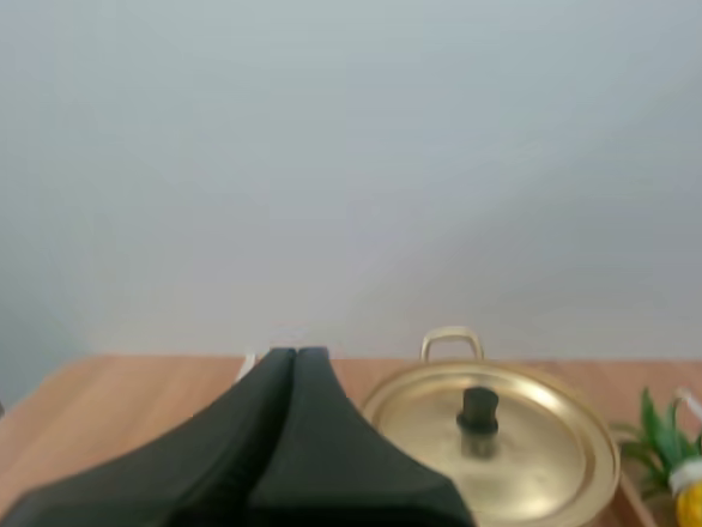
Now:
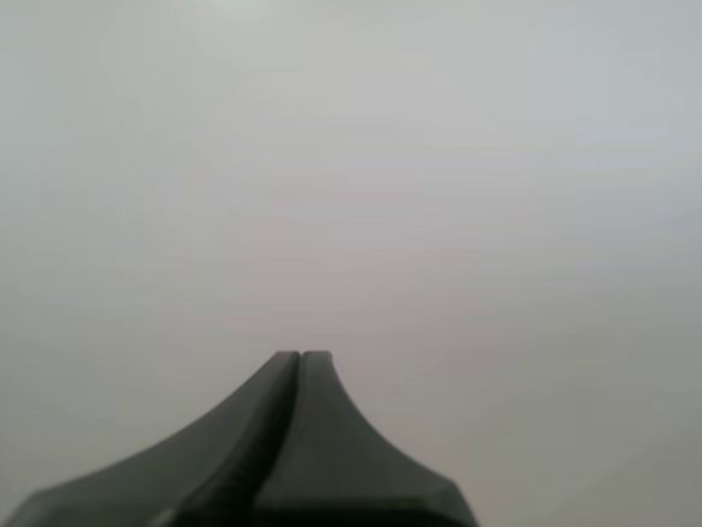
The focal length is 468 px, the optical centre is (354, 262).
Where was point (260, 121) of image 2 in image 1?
out of view
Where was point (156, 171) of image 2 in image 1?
out of view
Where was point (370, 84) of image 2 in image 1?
out of view
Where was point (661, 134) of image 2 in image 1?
out of view
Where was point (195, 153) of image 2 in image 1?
out of view
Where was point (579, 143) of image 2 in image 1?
out of view
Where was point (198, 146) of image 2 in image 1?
out of view
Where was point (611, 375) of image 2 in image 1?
out of view
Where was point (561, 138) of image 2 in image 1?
out of view
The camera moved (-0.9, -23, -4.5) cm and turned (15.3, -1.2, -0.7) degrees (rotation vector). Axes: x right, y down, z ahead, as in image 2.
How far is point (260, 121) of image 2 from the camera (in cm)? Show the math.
Match in image 1: out of view, so can't triangulate
Depth ≈ 46.8 cm
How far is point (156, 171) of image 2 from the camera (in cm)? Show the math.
Match in image 1: out of view, so can't triangulate
Depth ≈ 47.9 cm
